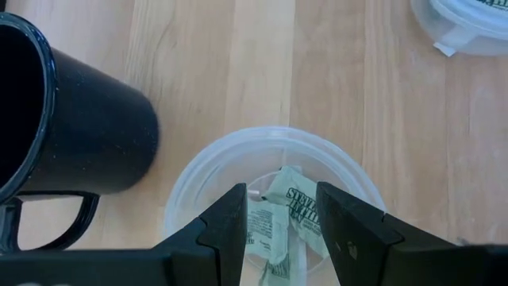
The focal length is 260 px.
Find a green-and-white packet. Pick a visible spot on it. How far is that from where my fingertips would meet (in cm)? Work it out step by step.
Where the fingertips would meet: pixel (280, 191), depth ~ 11.0 cm
Green-and-white packet: pixel (267, 214), depth ~ 15.4 cm
Forward = object depth - fingertip depth = 15.4 - 11.0 = 4.4 cm
Right of the fingertips ~ -0.4 cm
Down from the fingertips ~ 2.2 cm
Distance = sqrt(forward**2 + right**2 + down**2) = sqrt(4.4**2 + (-0.4)**2 + 2.2**2) = 4.9 cm
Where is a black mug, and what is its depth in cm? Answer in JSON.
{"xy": [80, 126], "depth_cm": 13.0}
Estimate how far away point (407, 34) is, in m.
0.164
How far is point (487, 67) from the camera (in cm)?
15.0
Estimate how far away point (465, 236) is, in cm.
14.1
